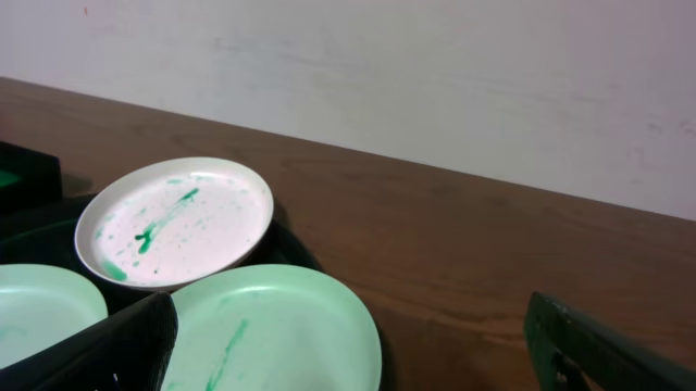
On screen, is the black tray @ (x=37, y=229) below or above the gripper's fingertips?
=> In the camera image, the black tray @ (x=37, y=229) is above the gripper's fingertips.
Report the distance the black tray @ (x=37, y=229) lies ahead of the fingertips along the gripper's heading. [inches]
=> 9 in.
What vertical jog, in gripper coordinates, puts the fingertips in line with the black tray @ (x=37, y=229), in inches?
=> Move the gripper 4 in down.
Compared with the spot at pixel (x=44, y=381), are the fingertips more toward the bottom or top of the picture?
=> The fingertips are nearer the top of the picture than the spot at pixel (x=44, y=381).
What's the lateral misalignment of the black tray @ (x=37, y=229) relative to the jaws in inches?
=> Approximately 12 in left.
